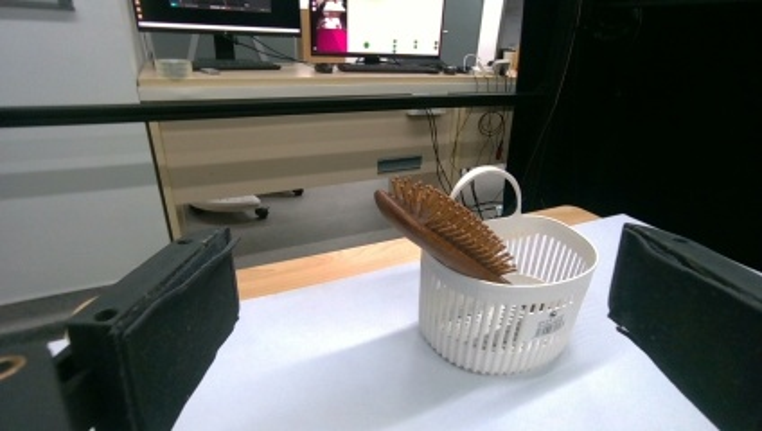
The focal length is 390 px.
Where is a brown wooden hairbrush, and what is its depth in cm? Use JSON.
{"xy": [437, 223], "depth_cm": 27.4}
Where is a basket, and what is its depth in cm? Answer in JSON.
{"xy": [496, 327], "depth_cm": 31.1}
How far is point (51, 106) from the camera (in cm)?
85.0
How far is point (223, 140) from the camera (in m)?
1.329
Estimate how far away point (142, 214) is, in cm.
127.8
